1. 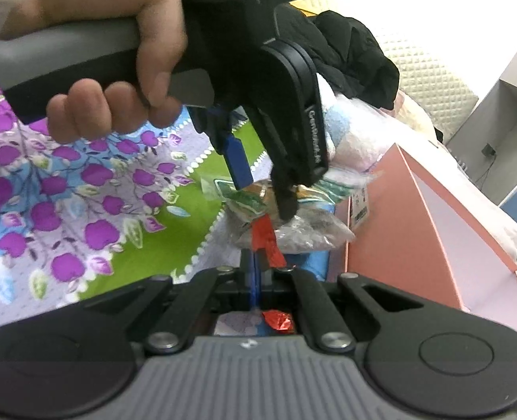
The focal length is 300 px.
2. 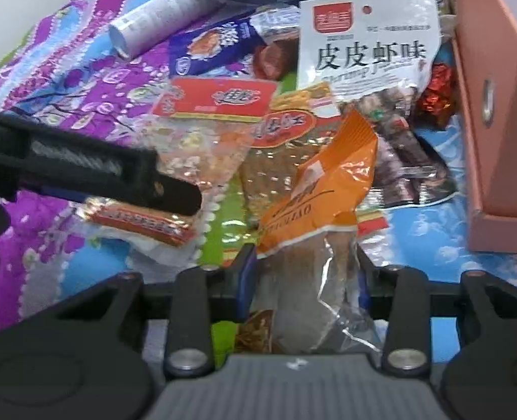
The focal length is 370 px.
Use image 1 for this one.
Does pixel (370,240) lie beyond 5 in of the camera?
Yep
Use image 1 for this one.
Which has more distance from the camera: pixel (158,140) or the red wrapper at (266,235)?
pixel (158,140)
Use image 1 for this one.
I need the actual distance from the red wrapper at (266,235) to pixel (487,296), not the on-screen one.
They're about 18.4 in apart.
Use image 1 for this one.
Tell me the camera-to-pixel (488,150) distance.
66.9 in.
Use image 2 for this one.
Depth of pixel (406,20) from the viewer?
The depth is 10.1 in.
